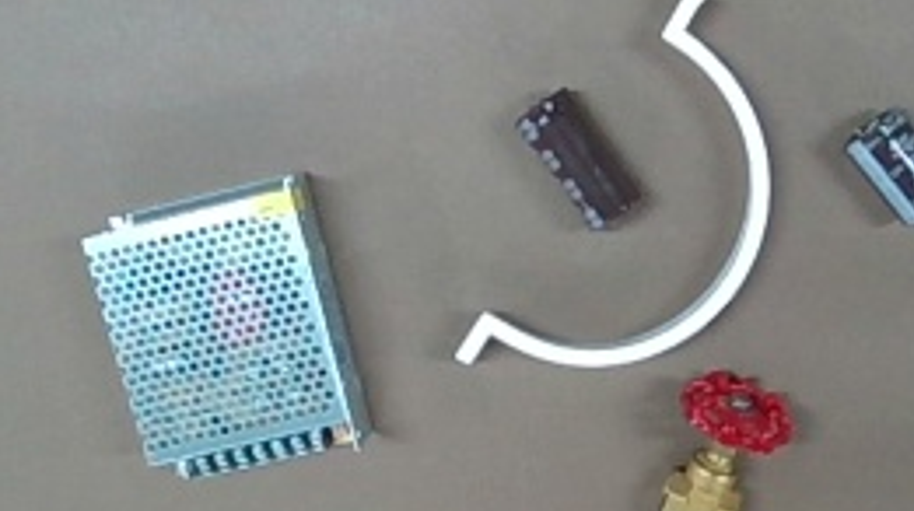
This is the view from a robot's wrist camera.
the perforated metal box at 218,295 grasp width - 0.107 m
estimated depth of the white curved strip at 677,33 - 0.598 m
